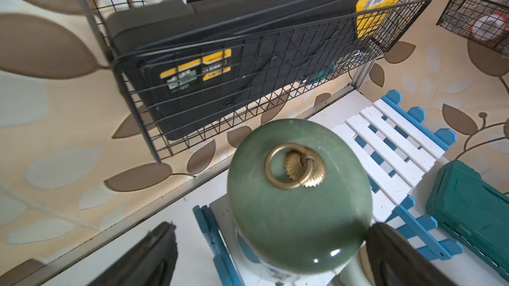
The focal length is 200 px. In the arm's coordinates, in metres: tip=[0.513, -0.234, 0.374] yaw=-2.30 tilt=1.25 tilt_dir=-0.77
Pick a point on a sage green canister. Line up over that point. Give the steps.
Sage green canister: at (322, 238)
Spot straight below the gripper: (261, 265)
Offset right in the image ≈ 0.020 m
Offset up in the image ≈ -0.005 m, after correcting for the viewing angle (in raw pixels, the point is above the landing spot)
Image right, in the arm's axes = (cos(yaw), sin(yaw)) = (cos(-2.30), sin(-2.30)) = (-0.666, -0.746)
Image up, in the arm's axes = (-sin(yaw), cos(yaw)) = (0.746, -0.666)
Move = offset right × image right + offset up × image up = 0.020 × (-0.666, -0.746) + (-0.005) × (0.746, -0.666) = (-0.017, -0.012) m
Goal = tip + move = (0.513, -0.234) + (-0.017, -0.012) = (0.496, -0.246) m
Length of the move = √((-0.017)² + (-0.012)²) = 0.021 m
Lined up already (within 0.02 m)? 0.021 ≥ 0.02, so no
